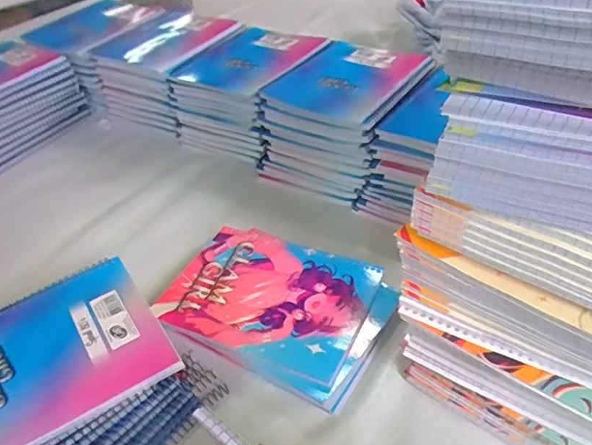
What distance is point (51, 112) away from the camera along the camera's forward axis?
0.861 meters

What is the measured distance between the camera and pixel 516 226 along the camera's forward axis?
0.292 m

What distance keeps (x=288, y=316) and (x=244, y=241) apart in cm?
12.6

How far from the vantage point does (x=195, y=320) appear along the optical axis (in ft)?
1.654

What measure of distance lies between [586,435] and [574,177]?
20.2 cm

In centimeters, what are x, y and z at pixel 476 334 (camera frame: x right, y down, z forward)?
(12.6, 7.9, 36.0)

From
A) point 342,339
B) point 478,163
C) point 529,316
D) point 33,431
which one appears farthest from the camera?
point 342,339

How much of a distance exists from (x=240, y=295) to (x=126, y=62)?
0.599 metres

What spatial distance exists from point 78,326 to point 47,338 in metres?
0.024

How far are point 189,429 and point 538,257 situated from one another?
320mm

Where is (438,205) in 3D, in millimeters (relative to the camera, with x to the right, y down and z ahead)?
(89, -11, 320)

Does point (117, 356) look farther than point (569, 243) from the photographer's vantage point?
Yes

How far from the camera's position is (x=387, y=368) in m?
0.475

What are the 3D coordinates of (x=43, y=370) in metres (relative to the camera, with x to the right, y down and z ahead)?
(-0.195, 0.115, 0.406)

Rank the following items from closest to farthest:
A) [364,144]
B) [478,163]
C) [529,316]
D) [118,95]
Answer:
[478,163], [529,316], [364,144], [118,95]

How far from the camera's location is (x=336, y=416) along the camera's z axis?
1.442ft

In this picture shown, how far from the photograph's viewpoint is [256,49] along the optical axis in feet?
2.649

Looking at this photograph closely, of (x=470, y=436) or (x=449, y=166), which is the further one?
(x=470, y=436)

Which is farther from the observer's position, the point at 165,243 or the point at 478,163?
the point at 165,243

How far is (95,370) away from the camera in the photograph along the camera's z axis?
0.402m

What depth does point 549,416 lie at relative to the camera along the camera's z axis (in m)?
0.360

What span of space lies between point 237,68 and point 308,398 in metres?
0.485

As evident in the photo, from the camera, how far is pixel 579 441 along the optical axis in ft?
1.148
